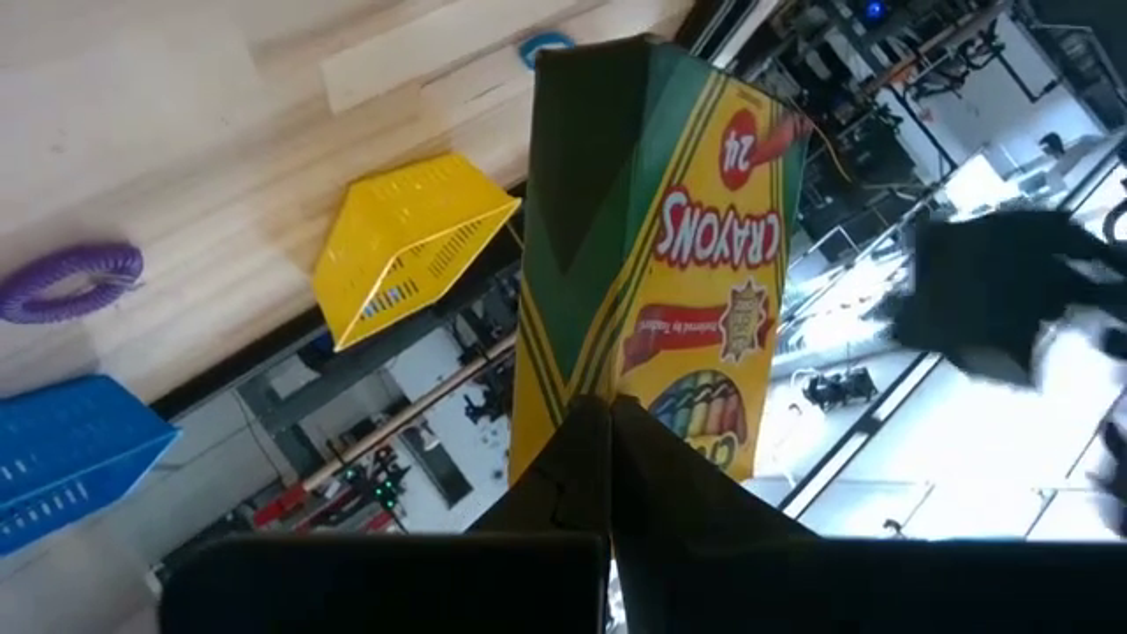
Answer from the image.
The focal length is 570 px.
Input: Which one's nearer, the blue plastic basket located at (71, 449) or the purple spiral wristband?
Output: The purple spiral wristband.
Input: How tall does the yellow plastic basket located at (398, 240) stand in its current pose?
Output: 5.8 centimeters.
